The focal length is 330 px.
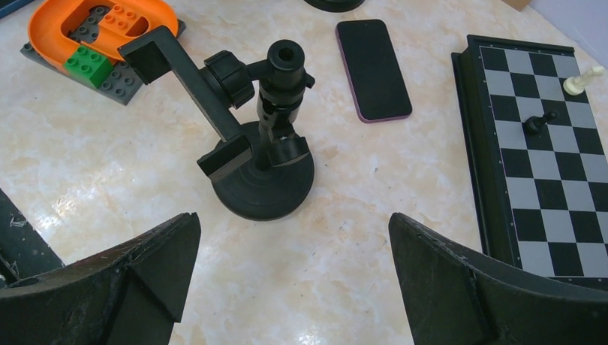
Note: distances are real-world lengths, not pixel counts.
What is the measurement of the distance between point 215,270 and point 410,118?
29.4 cm

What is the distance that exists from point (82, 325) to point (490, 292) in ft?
0.293

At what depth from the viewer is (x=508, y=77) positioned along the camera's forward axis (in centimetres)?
41.3

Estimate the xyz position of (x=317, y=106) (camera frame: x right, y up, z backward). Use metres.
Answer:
(0.017, 0.081, -0.399)

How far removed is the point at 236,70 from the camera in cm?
15.2

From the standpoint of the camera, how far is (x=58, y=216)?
315mm

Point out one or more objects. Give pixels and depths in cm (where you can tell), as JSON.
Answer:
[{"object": "pink-rimmed phone", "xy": [373, 68], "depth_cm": 42.1}, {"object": "black phone stand", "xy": [260, 143]}]

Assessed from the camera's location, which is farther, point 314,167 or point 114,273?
point 314,167

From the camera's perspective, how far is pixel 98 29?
1.217 ft

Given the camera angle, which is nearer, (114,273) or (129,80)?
(114,273)

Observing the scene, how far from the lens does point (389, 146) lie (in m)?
0.397

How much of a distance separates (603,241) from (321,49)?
1.296 feet

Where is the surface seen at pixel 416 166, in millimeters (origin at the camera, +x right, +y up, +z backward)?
(136, 7, -394)

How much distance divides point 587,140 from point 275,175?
0.386 meters

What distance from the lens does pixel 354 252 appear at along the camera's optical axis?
1.147 feet

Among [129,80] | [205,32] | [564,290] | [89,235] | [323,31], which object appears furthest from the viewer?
[323,31]

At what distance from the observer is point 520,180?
1.204 feet

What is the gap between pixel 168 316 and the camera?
11.4cm
